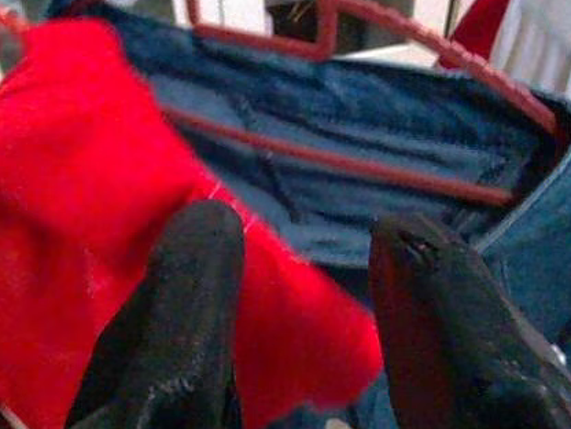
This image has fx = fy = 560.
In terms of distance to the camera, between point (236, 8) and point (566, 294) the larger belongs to point (236, 8).
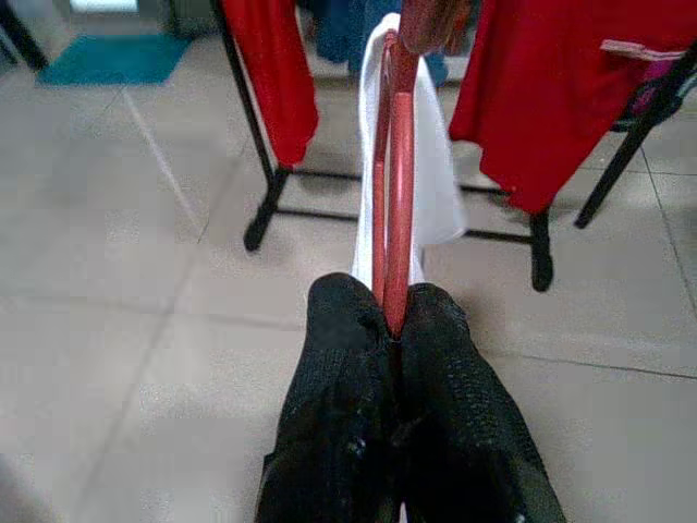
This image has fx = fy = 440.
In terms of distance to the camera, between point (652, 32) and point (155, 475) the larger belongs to point (155, 475).
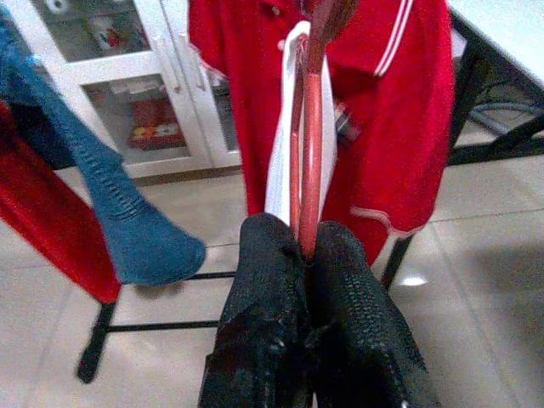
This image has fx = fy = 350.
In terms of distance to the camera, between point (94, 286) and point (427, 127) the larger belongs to point (94, 286).
